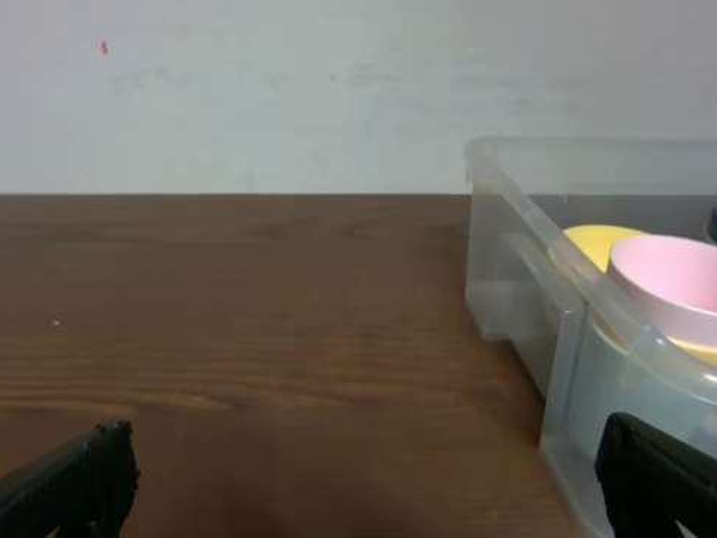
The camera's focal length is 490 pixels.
gripper advance needed to reach the pink cup: 5.6 inches
gripper advance needed to reach the container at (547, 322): 6.7 inches
lateral gap from the jaws to the container: right: 4.4 inches
